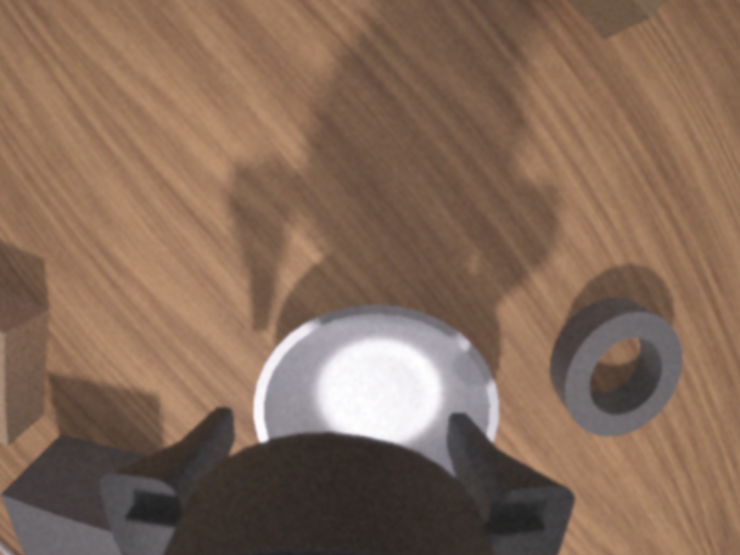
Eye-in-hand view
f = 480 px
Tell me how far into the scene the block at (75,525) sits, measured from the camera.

145 mm

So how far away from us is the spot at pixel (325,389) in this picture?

180 mm

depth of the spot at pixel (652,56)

149 mm

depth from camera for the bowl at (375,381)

178 mm

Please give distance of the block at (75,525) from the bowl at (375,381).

134 mm

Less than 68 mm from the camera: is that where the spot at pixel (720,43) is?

No

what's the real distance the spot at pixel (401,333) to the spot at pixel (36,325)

154 mm

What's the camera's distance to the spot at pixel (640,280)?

170 mm

